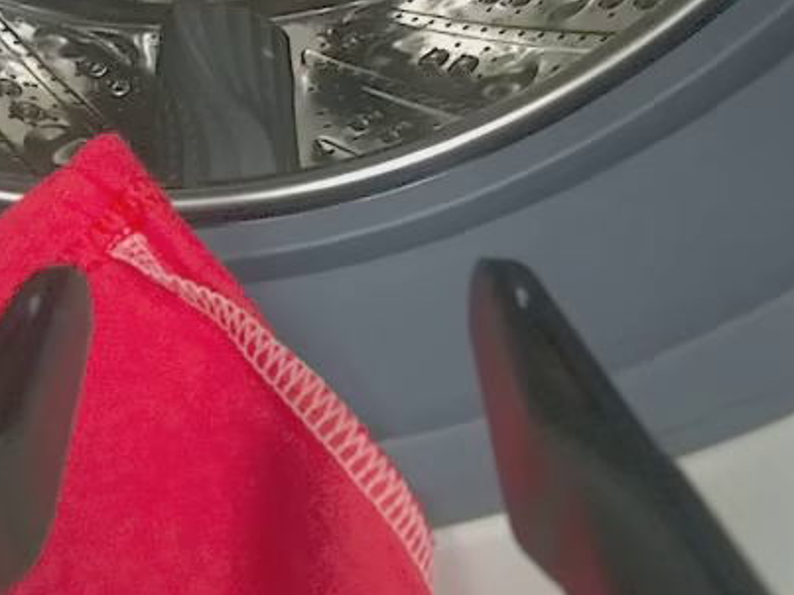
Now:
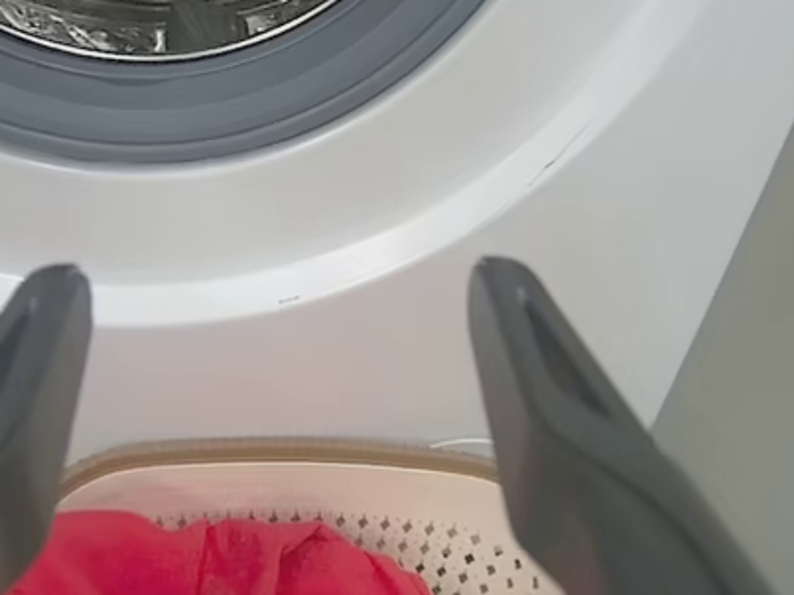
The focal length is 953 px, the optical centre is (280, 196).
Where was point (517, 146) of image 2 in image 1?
out of view
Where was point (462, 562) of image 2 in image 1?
out of view
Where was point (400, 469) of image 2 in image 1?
out of view
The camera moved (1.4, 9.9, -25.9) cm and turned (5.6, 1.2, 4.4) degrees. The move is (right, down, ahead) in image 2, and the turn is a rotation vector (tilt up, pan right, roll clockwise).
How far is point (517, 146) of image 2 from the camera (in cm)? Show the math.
Same point in image 1: out of view, so can't triangulate
Depth by eye ≈ 41.9 cm
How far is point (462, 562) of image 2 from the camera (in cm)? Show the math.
Same point in image 1: out of view, so can't triangulate
Depth by eye ≈ 51.3 cm
